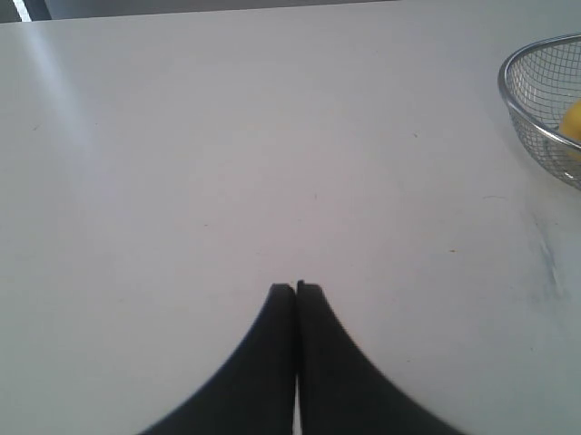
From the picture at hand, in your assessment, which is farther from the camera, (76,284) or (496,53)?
(496,53)

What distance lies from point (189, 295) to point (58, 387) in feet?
0.27

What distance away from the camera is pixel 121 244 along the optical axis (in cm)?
31.6

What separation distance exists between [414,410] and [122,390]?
212 mm

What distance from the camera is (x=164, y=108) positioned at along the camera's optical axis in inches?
18.16

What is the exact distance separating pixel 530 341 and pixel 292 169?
0.21 m

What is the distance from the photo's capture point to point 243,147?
15.85 inches

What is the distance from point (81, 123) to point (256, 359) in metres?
0.42

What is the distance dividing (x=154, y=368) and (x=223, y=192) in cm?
14.9

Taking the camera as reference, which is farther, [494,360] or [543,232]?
[543,232]

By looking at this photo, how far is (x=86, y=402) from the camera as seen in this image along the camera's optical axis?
231 mm

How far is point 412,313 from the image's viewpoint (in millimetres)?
264

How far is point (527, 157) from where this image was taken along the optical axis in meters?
0.38

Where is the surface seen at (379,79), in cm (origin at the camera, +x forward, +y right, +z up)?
(49.1, 9.9, 12.9)

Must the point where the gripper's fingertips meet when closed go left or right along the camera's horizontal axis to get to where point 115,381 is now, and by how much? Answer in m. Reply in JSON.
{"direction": "left", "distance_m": 0.094}

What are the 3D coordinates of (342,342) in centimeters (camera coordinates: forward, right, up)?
(8.7, 1.0, -2.8)

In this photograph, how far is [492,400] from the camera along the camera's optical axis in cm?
22.4

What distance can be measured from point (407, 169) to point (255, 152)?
0.13m

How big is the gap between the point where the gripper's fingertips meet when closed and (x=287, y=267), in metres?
0.17

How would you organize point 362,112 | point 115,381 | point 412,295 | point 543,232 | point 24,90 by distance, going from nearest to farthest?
1. point 115,381
2. point 412,295
3. point 543,232
4. point 362,112
5. point 24,90

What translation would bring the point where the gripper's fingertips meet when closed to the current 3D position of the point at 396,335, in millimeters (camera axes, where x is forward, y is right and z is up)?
(134, 59, -47)

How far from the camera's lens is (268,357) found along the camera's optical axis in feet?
0.26

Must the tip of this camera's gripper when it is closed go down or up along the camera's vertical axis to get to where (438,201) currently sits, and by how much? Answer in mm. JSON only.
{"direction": "up", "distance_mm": 28}

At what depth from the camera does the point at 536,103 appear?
1.251 ft

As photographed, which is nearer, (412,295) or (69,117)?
(412,295)

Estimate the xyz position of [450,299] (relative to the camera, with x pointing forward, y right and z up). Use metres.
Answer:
(0.271, 0.097, -0.062)

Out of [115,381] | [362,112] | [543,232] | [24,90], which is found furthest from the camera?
[24,90]
